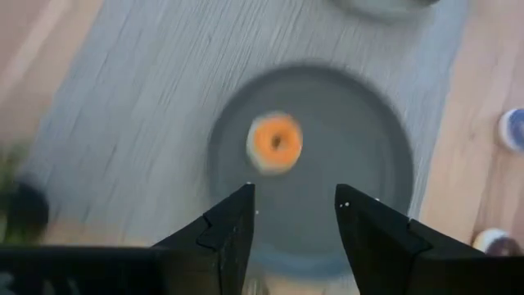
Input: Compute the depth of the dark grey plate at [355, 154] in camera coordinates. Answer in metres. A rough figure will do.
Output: 0.28
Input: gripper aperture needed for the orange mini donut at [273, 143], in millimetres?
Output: 50
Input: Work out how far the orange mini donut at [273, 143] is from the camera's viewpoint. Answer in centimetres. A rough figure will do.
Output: 24
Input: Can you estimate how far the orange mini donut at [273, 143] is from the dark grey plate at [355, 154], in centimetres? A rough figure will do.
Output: 9
